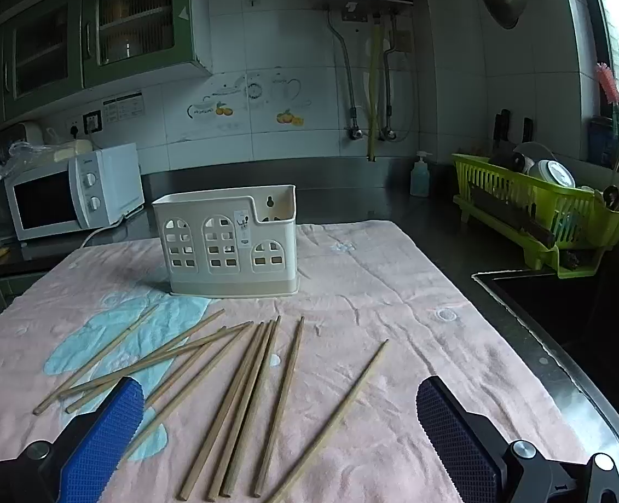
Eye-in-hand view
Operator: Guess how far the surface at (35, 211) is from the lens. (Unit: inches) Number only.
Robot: 33.8
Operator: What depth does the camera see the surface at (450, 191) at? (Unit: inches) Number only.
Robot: 43.1
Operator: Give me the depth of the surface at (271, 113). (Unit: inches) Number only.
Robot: 46.7
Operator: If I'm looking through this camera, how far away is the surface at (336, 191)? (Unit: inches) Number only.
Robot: 48.5
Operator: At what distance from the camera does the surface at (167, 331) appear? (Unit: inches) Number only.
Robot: 15.2
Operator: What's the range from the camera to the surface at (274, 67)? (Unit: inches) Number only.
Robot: 44.2
